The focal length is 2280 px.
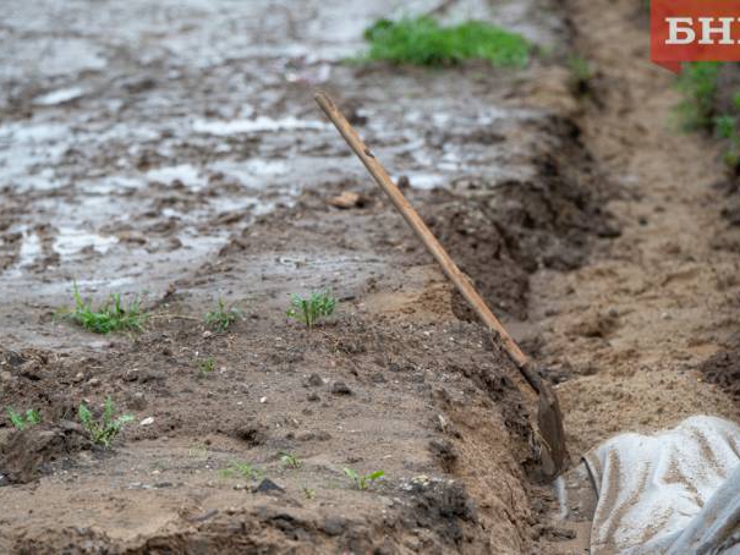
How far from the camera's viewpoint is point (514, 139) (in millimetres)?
15570

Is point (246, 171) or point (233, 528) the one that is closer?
point (233, 528)

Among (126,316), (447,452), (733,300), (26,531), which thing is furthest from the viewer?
(733,300)

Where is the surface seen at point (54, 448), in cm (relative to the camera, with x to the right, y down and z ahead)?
(-100, 54, 723)

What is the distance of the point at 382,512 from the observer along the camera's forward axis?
653 centimetres

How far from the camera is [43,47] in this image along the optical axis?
2084cm

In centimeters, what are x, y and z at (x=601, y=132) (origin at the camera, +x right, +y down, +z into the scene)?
(183, -115, 1805)

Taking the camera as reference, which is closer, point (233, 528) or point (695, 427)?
point (233, 528)

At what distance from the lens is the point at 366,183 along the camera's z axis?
13.8m

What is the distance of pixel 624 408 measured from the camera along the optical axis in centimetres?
971

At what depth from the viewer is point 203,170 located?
1455cm

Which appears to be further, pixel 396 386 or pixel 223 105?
pixel 223 105

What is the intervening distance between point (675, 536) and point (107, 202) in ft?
22.8

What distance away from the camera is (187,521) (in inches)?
246

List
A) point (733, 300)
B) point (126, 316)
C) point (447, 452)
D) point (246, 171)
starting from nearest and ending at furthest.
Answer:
1. point (447, 452)
2. point (126, 316)
3. point (733, 300)
4. point (246, 171)

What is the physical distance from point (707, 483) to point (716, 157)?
9148 millimetres

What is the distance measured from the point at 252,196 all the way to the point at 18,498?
7.09 metres

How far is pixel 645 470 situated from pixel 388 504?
197cm

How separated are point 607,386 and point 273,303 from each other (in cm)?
154

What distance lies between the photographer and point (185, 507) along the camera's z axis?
6.36 m

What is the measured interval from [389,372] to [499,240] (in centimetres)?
408

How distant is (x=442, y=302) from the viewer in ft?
33.9

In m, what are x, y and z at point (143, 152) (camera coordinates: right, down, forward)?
(-1.51, -0.84, 15.21)
